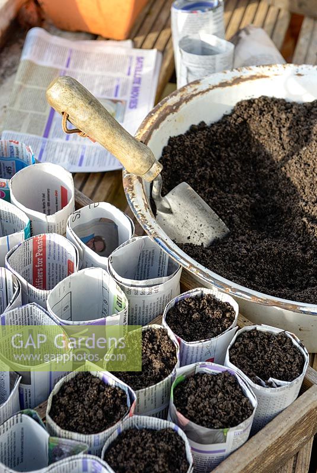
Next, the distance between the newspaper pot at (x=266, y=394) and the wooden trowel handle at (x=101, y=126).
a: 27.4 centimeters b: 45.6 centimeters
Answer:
a
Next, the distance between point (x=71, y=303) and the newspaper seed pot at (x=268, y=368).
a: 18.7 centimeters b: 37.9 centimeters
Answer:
a
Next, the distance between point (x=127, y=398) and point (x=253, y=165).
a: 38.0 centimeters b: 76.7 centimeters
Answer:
a
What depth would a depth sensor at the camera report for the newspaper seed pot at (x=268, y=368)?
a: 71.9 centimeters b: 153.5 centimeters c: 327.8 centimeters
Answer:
a
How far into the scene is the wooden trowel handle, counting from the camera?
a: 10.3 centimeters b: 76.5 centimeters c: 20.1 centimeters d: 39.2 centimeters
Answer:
b
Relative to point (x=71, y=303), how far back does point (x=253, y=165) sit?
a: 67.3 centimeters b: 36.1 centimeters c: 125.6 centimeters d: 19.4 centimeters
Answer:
d
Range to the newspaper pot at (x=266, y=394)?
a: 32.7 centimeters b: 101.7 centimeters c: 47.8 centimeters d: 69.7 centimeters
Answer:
d
